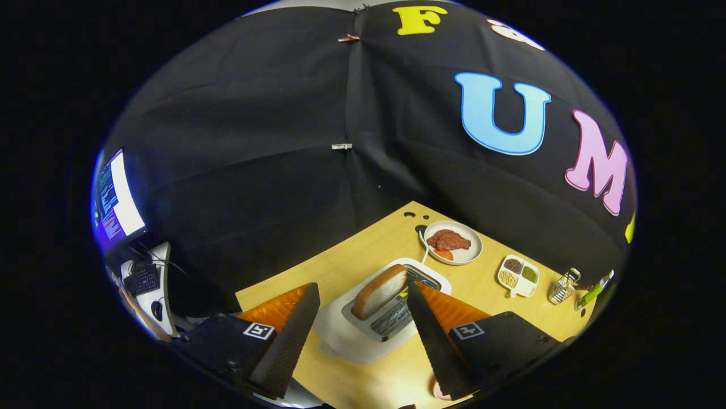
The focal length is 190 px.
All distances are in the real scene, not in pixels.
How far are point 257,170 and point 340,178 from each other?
43.3 cm

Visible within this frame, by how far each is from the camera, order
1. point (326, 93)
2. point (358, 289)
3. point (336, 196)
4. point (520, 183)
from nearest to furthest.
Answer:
1. point (358, 289)
2. point (520, 183)
3. point (326, 93)
4. point (336, 196)

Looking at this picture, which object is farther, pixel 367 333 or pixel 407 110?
pixel 407 110

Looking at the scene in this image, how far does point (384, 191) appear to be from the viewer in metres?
0.991

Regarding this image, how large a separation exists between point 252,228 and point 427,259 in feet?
2.371

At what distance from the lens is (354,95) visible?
2.457 feet

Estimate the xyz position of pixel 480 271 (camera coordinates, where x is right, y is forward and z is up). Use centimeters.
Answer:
(33.2, 44.9, -20.2)

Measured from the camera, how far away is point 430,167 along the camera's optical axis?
0.727 m

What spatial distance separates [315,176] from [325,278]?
0.577m

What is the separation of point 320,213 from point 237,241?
45.4cm

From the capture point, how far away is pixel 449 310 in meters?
0.092

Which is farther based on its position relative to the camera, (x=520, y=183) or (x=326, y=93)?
(x=326, y=93)

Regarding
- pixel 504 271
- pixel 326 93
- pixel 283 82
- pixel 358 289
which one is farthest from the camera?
pixel 326 93

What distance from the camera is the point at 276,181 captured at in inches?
28.50

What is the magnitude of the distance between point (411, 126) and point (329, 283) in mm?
725

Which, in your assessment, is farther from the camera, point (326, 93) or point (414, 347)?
point (326, 93)

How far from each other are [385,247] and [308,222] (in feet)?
1.628

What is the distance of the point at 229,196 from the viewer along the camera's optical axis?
598mm

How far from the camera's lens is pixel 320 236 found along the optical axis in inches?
38.82

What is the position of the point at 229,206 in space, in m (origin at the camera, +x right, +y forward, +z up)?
(-0.565, 0.608, 0.025)

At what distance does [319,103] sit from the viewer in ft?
2.287

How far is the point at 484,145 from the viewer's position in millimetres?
510

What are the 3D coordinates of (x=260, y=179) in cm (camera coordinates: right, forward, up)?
(-44.6, 66.9, 15.2)
